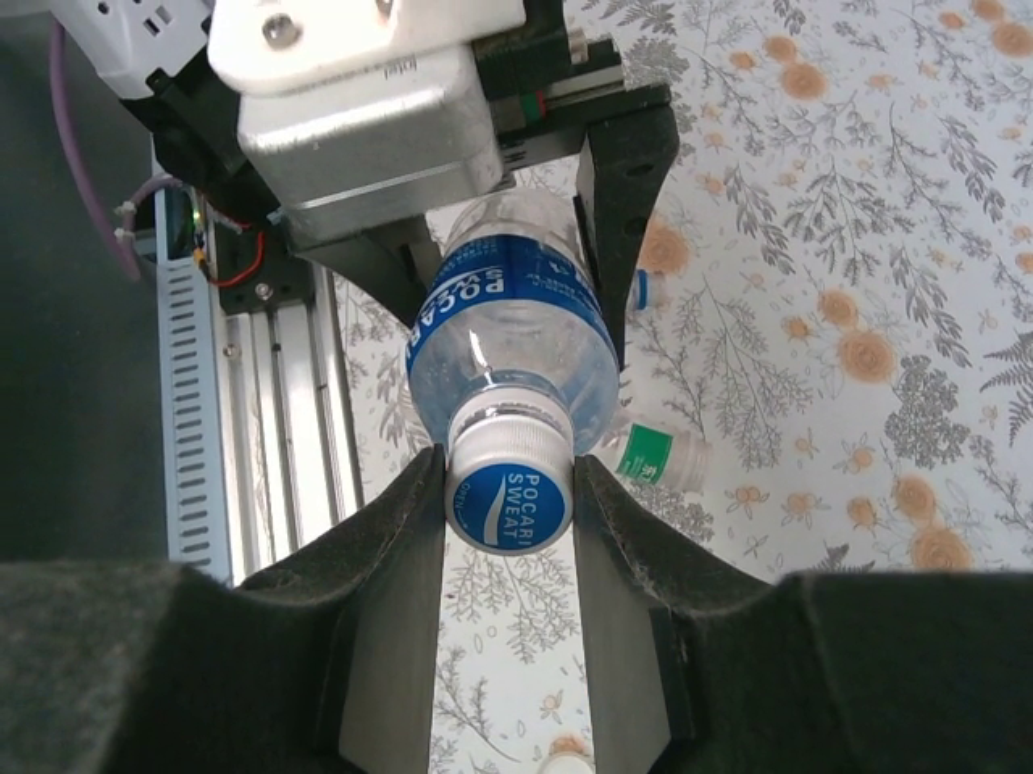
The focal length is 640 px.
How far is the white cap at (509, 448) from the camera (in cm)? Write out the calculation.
True size ≈ 3.9 cm
Opposite edges: (509, 387), (509, 555)
Size in pixels = 555 − 387 = 168 px
Distance from the camera = focal length × true size ÷ size in pixels = 640 × 3.9 ÷ 168 = 14.9 cm
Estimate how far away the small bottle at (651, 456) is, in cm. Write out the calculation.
True size ≈ 3.8 cm
Opposite edges: (642, 482), (662, 426)
Size in pixels = √((662 − 642)² + (482 − 426)²) = 59 px
Distance from the camera = focal length × true size ÷ size in pixels = 640 × 3.8 ÷ 59 = 41.2 cm
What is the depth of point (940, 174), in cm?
52.3
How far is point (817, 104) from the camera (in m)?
0.55
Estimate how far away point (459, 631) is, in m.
0.41
